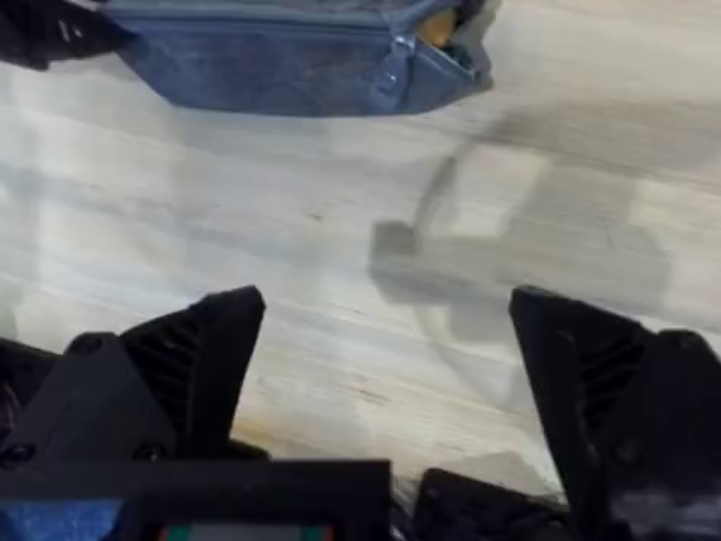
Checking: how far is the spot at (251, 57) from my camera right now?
31.2 centimeters
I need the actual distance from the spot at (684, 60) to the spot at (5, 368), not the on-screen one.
56.4 centimeters
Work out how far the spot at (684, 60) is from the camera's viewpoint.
32.4 centimeters
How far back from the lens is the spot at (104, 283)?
45.3 centimeters
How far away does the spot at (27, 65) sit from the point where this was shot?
31.0 centimeters
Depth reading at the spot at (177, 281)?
43.8 centimeters
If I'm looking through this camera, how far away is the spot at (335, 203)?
39.4 centimeters
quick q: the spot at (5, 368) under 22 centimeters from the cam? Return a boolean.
False
